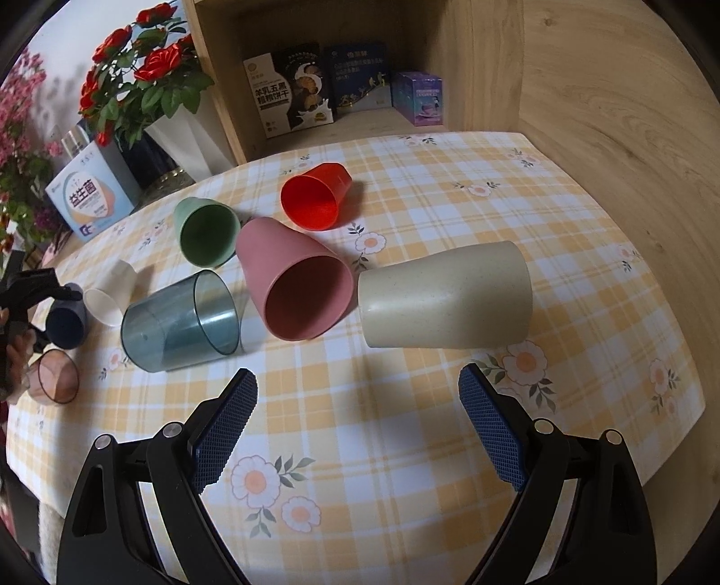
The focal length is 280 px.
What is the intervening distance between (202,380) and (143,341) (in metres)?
0.06

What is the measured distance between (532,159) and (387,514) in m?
0.51

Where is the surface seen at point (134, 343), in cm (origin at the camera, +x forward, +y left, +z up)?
(16.8, 17.5, -3.5)

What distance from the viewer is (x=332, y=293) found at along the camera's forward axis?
8.79 inches

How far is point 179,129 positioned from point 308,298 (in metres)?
0.42

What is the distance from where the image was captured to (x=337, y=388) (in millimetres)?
188

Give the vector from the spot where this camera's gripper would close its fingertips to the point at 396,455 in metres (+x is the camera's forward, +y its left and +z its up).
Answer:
(0.027, -0.025, -0.063)

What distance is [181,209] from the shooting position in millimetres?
265

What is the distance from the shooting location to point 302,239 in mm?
190

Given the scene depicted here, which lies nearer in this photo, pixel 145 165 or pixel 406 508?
pixel 406 508

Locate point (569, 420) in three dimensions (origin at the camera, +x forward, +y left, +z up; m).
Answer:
(0.143, -0.155, -0.089)

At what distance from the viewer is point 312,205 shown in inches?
11.68

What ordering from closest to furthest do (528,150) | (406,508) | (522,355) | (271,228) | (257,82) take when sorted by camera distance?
1. (406,508)
2. (522,355)
3. (271,228)
4. (528,150)
5. (257,82)

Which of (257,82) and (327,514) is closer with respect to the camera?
(327,514)

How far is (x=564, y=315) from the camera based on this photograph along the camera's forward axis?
193mm

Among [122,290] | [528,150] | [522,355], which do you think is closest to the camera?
[522,355]

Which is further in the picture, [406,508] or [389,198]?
[389,198]

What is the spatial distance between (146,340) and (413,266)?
0.20m

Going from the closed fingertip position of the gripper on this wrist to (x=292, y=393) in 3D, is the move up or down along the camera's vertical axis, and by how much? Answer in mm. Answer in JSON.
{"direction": "down", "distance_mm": 32}

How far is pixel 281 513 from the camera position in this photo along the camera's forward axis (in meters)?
0.14

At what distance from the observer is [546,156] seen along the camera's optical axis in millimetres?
364

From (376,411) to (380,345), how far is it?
0.04m

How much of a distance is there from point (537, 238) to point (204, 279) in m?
0.32

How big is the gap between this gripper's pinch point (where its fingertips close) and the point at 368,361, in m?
0.07

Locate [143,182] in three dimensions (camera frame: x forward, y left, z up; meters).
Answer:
(0.554, 0.589, 0.324)

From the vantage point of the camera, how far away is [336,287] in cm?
22.0

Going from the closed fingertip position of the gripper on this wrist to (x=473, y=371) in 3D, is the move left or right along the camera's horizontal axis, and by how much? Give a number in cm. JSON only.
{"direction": "right", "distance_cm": 4.5}
